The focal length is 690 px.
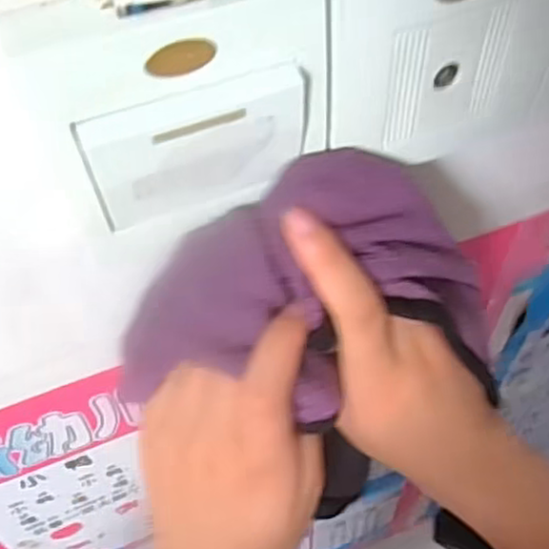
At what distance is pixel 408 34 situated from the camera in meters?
0.209

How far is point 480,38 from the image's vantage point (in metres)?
0.224

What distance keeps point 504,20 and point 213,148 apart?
0.105 meters

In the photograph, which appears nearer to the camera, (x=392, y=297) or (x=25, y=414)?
(x=392, y=297)

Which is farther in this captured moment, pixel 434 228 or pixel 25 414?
pixel 25 414

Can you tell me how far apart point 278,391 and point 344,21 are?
12.1cm

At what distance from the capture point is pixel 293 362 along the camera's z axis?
23.7cm

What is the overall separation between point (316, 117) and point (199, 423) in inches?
4.83

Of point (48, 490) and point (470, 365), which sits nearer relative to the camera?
point (470, 365)

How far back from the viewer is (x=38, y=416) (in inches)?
13.37

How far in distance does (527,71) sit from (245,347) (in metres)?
0.142

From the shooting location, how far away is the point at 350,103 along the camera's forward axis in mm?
222

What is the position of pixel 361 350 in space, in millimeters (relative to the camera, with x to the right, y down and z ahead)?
(32, 28, 251)

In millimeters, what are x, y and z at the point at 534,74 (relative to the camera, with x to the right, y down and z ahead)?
(96, -74, 248)

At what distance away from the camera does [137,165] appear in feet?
0.655

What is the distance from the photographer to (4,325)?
0.278 metres

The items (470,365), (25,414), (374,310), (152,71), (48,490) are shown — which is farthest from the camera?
(48,490)

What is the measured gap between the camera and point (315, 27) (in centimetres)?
19.5

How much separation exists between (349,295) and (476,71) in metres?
0.089

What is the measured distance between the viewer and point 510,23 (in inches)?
8.76

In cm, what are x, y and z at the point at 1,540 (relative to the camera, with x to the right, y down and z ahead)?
(-16.6, 16.3, 42.8)

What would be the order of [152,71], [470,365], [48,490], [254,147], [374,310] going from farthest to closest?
1. [48,490]
2. [470,365]
3. [374,310]
4. [254,147]
5. [152,71]

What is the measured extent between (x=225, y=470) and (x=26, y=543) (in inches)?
9.97
